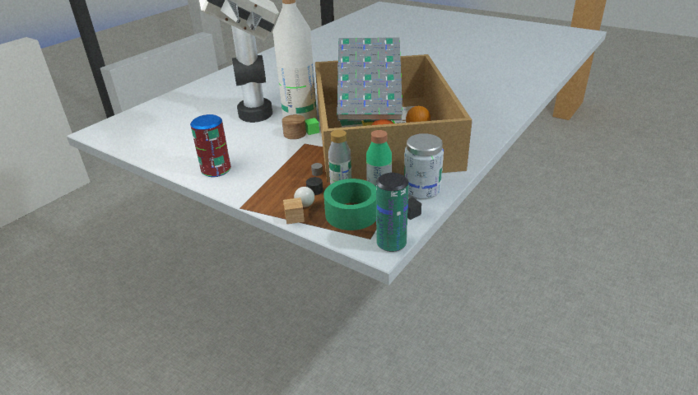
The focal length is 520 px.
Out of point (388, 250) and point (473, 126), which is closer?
point (388, 250)

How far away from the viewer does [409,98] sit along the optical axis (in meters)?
1.437

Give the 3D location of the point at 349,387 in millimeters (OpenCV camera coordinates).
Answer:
(1, 619, 1708)

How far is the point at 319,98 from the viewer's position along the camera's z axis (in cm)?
116.9

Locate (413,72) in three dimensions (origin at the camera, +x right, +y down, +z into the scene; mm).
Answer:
(172, -335, 1396)

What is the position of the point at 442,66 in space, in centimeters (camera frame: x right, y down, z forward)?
(29.3, -41.2, 164.2)

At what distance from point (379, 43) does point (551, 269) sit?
134.1 centimetres

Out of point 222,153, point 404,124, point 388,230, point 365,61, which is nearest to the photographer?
point 388,230

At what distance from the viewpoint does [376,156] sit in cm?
97.9

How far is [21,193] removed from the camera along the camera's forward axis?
8.335 feet

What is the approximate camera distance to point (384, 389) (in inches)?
66.75

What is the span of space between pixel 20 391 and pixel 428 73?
166.0 centimetres

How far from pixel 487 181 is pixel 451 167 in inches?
65.37

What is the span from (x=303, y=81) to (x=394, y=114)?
24.7cm

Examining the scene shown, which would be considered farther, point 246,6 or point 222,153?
point 222,153

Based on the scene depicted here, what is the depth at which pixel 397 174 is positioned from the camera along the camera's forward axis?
0.866 metres

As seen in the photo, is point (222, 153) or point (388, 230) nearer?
point (388, 230)

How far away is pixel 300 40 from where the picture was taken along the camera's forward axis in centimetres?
120.2

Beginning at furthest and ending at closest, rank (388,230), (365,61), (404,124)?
(365,61) → (404,124) → (388,230)

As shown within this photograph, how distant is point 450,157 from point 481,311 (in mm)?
1041

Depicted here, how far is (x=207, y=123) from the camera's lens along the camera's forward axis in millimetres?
1079

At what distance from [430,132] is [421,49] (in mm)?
812

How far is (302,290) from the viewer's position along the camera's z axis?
6.836ft
